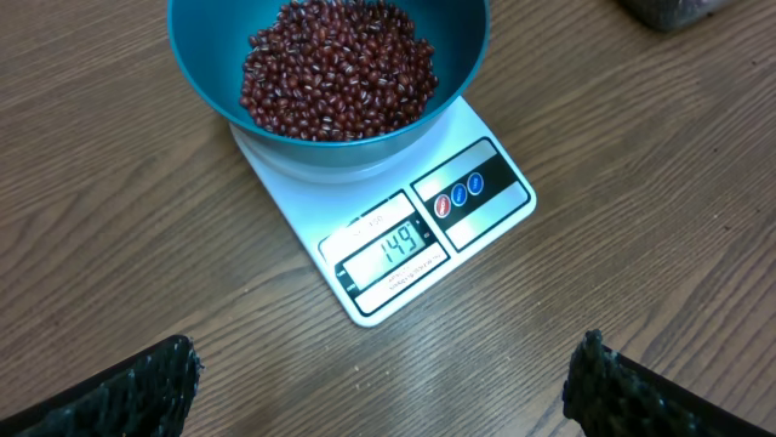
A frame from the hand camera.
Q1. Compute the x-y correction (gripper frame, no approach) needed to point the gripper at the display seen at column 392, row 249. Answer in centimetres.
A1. 0.2 right, 5.6 down

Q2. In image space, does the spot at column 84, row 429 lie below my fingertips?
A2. Yes

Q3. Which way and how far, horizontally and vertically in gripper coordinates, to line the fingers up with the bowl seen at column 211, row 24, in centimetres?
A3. 10.3 left, 7.4 up

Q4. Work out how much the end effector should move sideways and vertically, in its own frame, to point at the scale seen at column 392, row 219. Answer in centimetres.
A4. 0.2 right, 4.0 down

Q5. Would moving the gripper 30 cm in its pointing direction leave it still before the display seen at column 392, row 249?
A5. No

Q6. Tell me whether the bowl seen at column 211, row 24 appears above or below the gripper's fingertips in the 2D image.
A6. Above

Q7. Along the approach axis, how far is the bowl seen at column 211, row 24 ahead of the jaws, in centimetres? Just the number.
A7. 18.2

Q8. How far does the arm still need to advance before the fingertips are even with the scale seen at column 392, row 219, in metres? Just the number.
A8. 0.161

